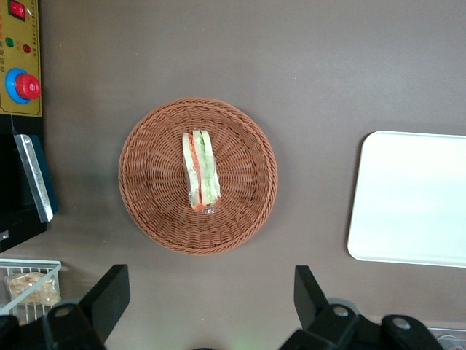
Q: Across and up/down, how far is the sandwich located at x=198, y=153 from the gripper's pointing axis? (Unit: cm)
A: The gripper should go 5.0 centimeters to the left and 4.1 centimeters up.
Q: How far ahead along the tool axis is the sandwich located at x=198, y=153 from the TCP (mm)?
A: Around 343 millimeters forward.
